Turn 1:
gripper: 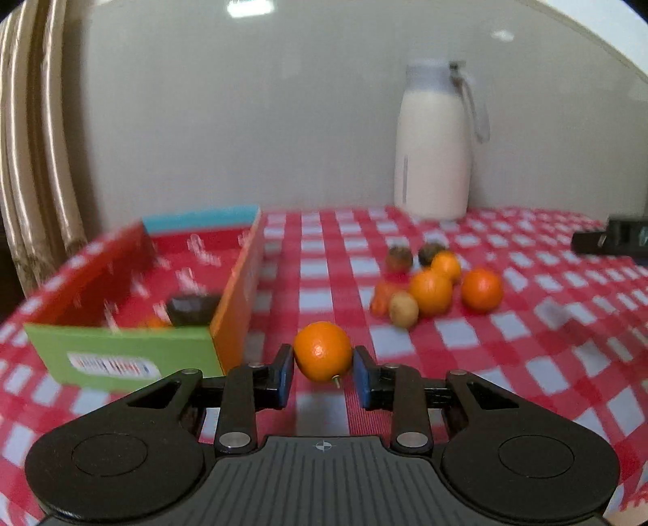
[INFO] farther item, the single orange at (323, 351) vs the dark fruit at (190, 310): The dark fruit.
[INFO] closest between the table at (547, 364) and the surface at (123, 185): The table at (547, 364).
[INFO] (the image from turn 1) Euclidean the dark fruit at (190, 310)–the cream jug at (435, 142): 398 mm.
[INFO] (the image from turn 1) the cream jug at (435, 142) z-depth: 393 mm.
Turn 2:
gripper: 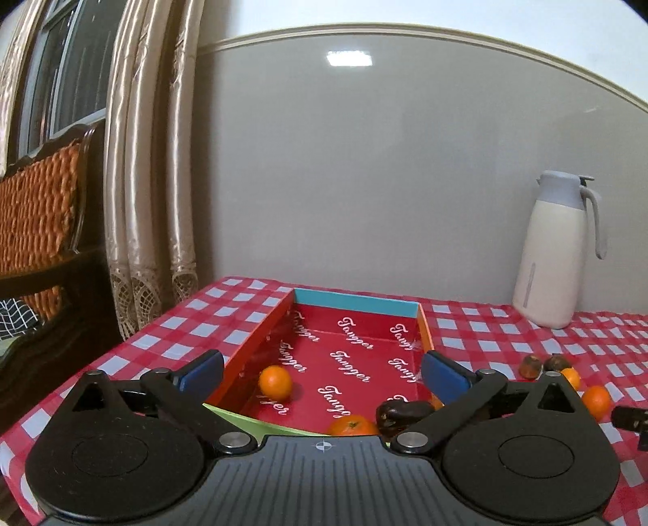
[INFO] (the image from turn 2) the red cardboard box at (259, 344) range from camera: 290 mm.
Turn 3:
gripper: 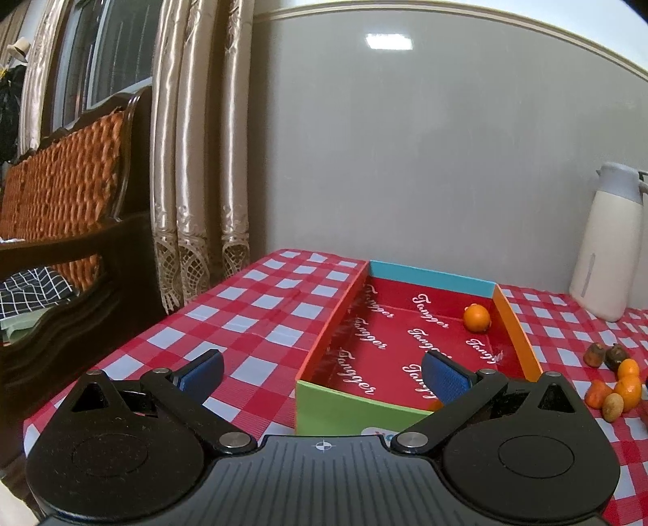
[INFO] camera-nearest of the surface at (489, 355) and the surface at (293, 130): The surface at (489, 355).
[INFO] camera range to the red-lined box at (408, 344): 301 mm.
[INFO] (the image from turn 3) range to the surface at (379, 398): 227 mm.
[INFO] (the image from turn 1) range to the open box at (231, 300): 180 mm.
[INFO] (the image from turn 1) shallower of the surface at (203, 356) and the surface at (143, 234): The surface at (203, 356).
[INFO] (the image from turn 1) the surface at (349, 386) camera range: 185 mm.
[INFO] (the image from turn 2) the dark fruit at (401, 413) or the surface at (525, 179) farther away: The surface at (525, 179).
